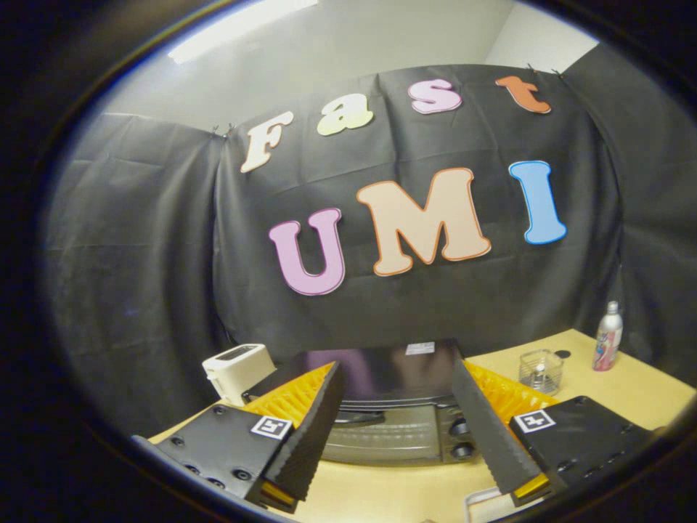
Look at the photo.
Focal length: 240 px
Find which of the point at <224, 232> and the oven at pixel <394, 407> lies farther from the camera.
point at <224, 232>
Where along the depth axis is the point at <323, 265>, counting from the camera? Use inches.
30.6
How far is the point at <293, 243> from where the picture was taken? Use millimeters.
817
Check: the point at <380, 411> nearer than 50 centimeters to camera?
Yes.
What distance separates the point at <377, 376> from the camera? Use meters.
0.304
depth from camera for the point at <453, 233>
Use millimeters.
622
